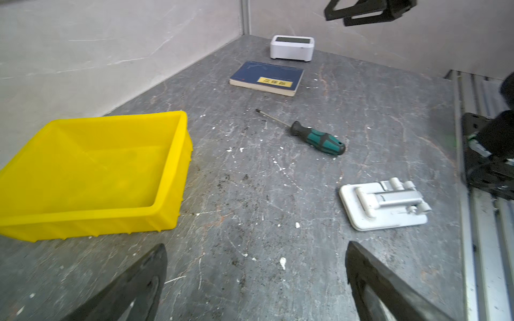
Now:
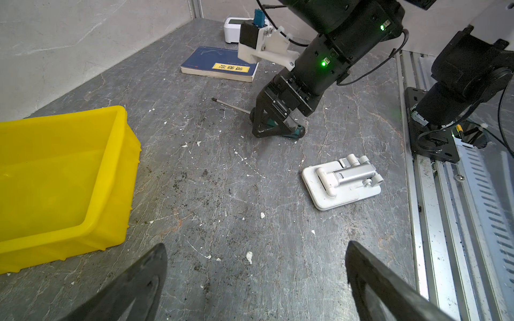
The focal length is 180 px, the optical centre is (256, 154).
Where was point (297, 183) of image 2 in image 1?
[334, 200]
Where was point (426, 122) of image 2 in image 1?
[488, 153]
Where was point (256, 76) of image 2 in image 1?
[298, 91]
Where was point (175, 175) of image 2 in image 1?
[219, 175]
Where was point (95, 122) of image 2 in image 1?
[162, 123]
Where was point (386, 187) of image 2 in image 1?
[433, 218]
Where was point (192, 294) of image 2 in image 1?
[228, 286]
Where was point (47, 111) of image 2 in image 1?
[122, 110]
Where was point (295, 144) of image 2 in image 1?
[334, 160]
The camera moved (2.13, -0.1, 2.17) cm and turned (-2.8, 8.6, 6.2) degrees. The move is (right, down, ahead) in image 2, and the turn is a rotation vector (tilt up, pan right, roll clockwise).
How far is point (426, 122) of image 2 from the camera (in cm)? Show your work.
In image 1: (488, 153)
Lens distortion: small
Without the rotation = (488, 153) rotated by (2.8, -8.6, -6.2) degrees = (427, 125)
Parallax in y = 125 - 122 = 3 px, too small to triangulate
Estimated depth ≈ 35.3 cm
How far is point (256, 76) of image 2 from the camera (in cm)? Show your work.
In image 1: (298, 91)
Lens distortion: small, but non-square pixels can throw off triangulation
Estimated depth ≈ 46.9 cm
